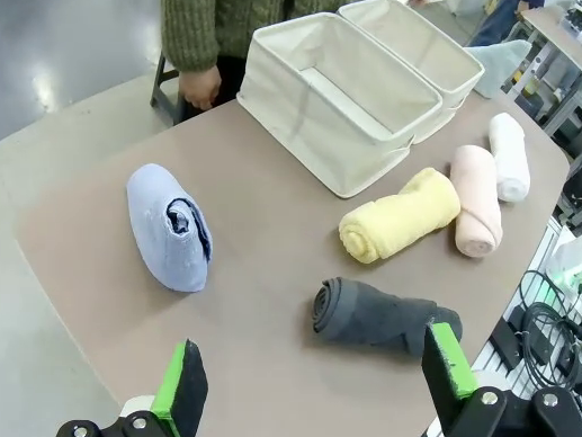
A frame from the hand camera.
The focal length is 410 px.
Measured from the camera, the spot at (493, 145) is 80 cm away.
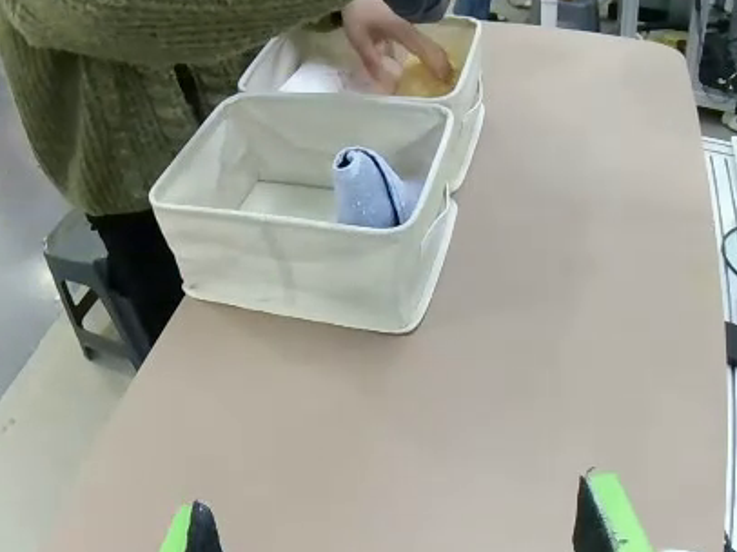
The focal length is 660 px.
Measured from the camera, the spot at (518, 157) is 86 cm away.
